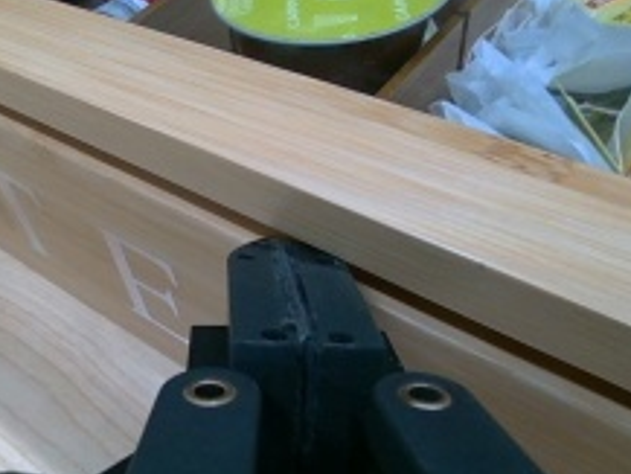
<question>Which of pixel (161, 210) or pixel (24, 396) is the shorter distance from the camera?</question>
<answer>That's pixel (161, 210).</answer>
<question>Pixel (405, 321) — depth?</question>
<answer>3.4 inches from the camera.</answer>
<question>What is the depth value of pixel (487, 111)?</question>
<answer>That's 5.2 inches.</answer>
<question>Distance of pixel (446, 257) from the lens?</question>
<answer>Estimated at 3.4 inches.</answer>
